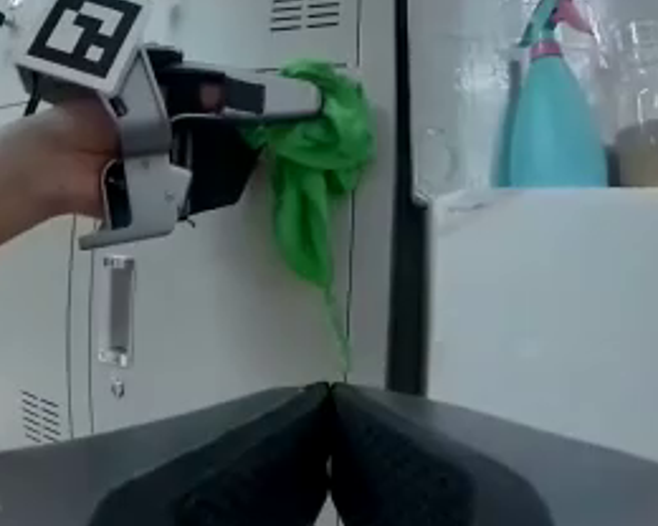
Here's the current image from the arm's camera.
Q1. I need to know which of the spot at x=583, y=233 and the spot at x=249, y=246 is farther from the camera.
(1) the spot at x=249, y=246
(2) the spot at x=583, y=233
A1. 1

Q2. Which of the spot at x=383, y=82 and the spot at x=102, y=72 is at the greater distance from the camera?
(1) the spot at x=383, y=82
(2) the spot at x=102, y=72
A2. 1

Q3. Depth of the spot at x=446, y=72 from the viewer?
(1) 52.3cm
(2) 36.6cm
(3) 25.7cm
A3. 2

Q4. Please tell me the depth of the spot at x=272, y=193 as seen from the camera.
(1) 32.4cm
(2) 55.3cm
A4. 1

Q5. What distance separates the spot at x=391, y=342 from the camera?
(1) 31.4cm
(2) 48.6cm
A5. 1

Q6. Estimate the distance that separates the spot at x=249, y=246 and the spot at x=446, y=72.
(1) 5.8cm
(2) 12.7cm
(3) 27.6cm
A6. 3

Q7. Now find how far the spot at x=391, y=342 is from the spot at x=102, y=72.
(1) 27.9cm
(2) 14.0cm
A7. 1

